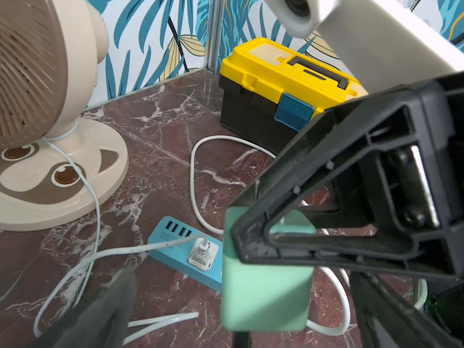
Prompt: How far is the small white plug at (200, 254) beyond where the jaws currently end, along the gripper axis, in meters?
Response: 0.153

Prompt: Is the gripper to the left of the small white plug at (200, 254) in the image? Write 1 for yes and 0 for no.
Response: 0

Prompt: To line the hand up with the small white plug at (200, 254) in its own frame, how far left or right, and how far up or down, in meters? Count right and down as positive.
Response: [-0.058, 0.178]

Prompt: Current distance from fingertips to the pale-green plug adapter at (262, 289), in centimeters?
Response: 1.1

